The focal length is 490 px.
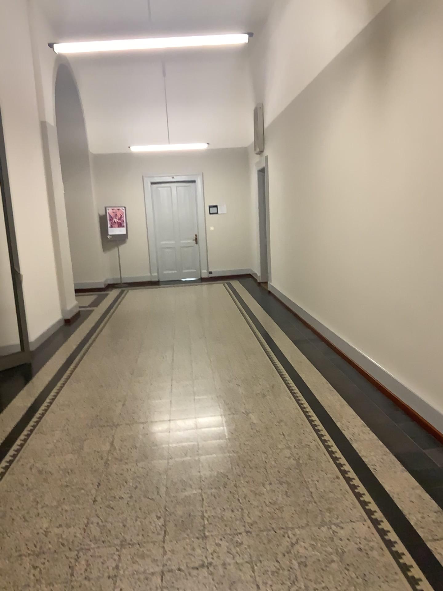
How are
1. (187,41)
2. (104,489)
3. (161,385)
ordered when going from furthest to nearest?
1. (161,385)
2. (187,41)
3. (104,489)

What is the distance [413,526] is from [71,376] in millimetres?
3394

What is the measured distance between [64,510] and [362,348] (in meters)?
2.97

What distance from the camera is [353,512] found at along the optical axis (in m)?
2.50

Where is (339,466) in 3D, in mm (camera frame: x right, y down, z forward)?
(715, 1067, 2959)

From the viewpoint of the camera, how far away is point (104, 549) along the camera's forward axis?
7.62 ft

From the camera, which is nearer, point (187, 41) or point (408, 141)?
point (408, 141)

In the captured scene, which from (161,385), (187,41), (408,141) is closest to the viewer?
(408,141)

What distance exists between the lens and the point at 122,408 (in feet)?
13.1

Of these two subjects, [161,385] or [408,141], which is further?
[161,385]

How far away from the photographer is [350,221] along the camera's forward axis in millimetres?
4691

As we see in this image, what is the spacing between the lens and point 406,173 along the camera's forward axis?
137 inches

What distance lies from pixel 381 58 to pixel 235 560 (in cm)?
359

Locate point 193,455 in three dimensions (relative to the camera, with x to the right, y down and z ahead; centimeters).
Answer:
(-17, 107, 318)

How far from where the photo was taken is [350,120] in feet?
14.8

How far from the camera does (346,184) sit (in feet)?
15.6

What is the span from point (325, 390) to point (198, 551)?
7.07 ft

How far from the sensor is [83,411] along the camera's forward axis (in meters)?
3.98

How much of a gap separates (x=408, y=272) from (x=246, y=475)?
6.08 ft

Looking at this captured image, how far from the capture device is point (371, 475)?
2.82m

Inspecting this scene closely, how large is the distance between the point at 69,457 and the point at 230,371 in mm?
1900

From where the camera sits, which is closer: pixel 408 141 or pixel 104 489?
pixel 104 489

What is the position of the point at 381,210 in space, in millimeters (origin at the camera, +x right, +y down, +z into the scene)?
(1286, -633, 3945)
